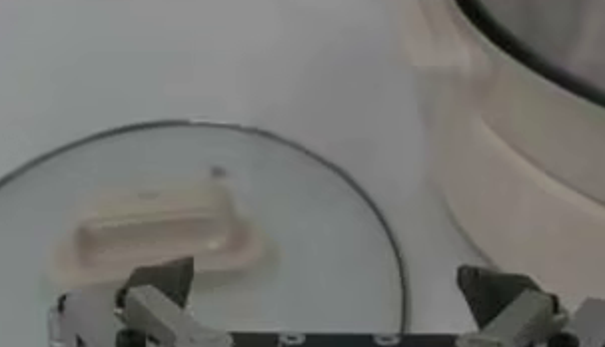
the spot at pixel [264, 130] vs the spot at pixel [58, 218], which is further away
The spot at pixel [264, 130], by depth.
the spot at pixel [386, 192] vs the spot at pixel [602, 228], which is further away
The spot at pixel [386, 192], by depth.
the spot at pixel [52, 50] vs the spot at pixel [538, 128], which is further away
The spot at pixel [52, 50], by depth.
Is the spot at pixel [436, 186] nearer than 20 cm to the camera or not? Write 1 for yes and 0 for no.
0
